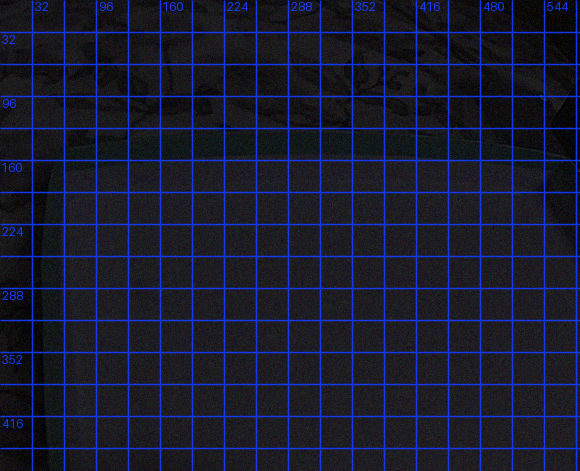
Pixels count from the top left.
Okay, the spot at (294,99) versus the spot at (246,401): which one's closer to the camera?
the spot at (246,401)

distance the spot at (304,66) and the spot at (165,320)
223 mm

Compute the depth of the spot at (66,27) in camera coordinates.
368 mm

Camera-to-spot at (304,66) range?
366 mm

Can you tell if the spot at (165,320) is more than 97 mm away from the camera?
yep

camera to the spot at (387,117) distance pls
346 mm

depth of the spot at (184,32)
370 mm

